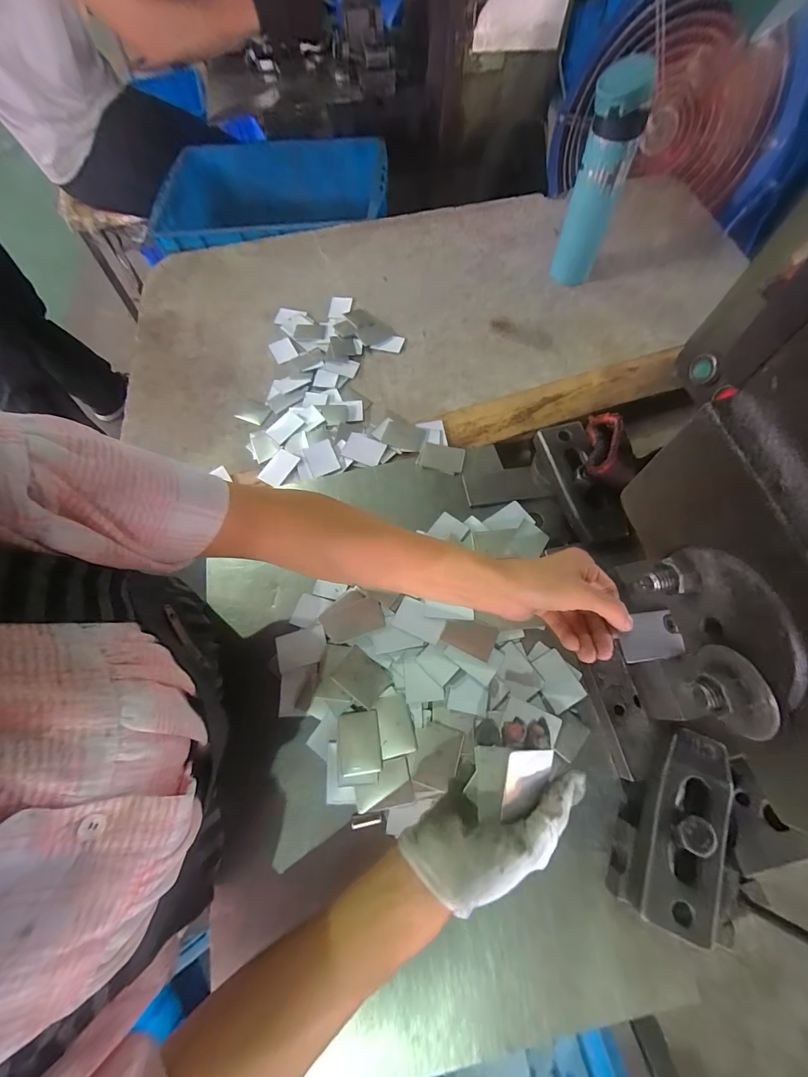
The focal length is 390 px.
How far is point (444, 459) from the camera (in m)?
0.461
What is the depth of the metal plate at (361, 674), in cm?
36.2
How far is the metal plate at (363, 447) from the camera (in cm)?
47.5
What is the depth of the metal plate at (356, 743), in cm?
34.3
